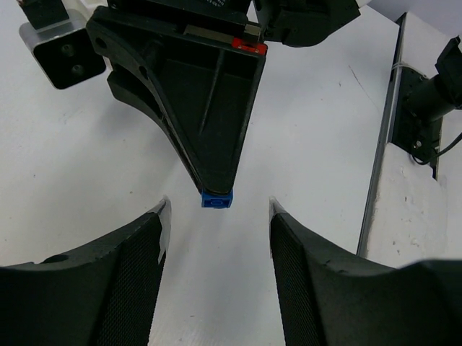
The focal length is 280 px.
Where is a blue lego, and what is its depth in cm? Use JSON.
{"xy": [217, 200], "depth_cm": 14.8}
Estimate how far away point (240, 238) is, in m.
0.324
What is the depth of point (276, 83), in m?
0.434
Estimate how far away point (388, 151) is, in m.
0.441
